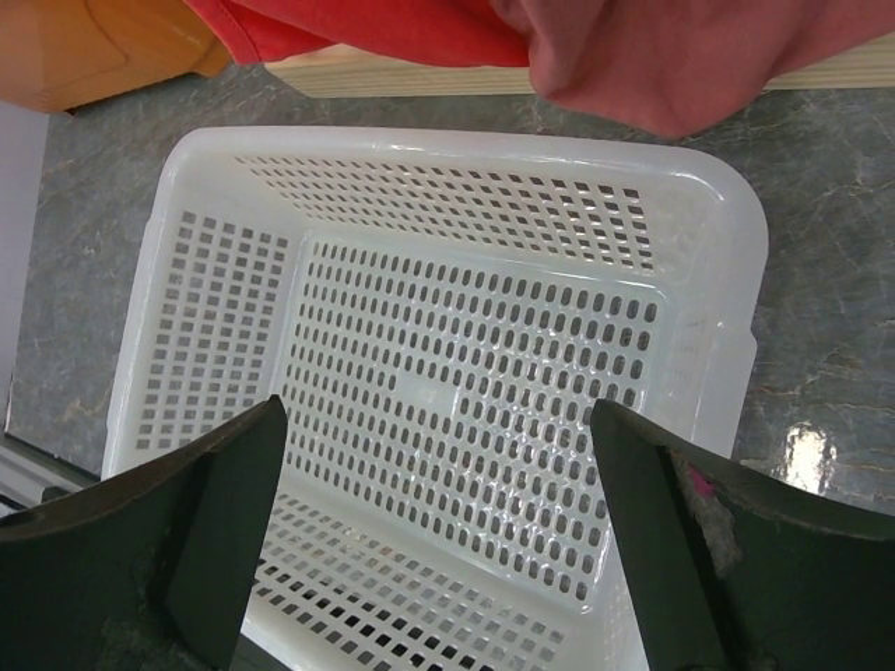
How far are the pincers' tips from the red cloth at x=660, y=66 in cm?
19.3 cm
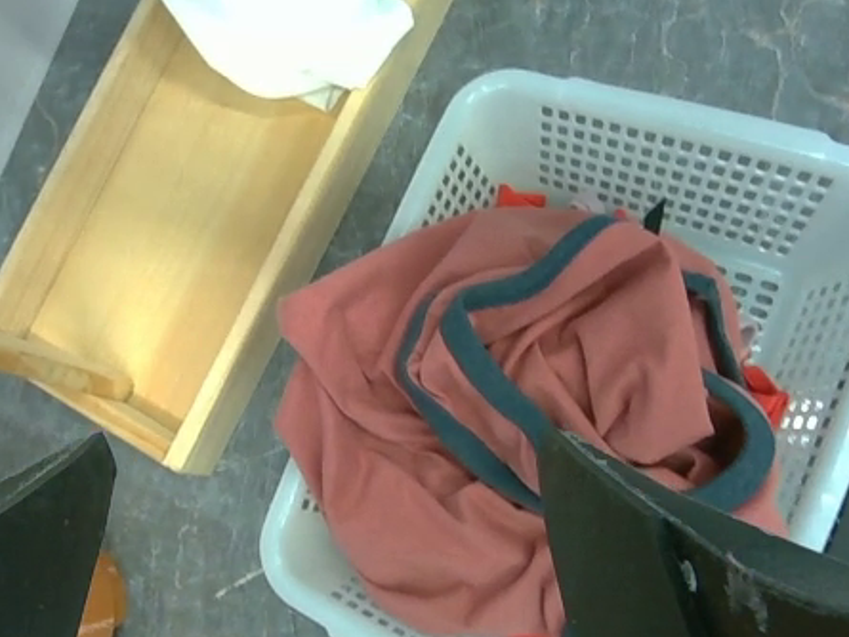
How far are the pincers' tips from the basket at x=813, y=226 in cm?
40.5 cm
